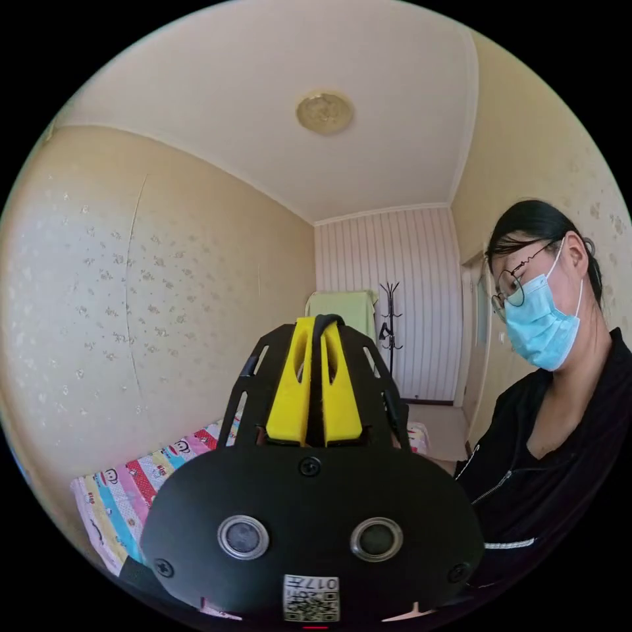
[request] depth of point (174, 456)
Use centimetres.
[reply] 84.3 centimetres.
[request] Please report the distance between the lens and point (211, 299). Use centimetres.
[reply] 143.9 centimetres.
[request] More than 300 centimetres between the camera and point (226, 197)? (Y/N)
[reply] N.
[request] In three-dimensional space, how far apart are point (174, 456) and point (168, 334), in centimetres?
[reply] 88.7 centimetres.
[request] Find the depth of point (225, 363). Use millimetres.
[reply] 1533 millimetres.
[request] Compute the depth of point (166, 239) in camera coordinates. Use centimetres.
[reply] 104.2 centimetres.
